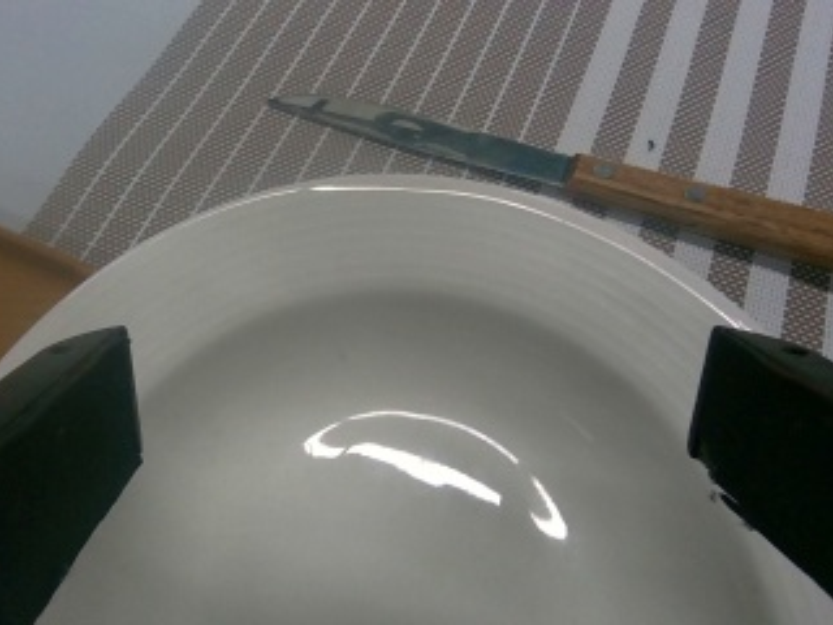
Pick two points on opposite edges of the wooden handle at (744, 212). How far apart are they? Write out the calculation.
Actual size ≈ 1.5 cm
Edges: (738, 241), (749, 193)
Size in the image = sqrt((749 - 738)^2 + (241 - 193)^2) = 49 px
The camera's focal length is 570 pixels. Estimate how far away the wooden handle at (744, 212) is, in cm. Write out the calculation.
Depth = focal length * actual size / size in the image = 570 * 1.5 / 49 = 17.4 cm
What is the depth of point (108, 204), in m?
0.19
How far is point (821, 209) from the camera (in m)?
0.18
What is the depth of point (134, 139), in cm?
20.2
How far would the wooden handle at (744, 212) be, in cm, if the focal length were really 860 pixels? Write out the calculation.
Depth = focal length * actual size / size in the image = 860 * 1.5 / 49 = 26.3 cm
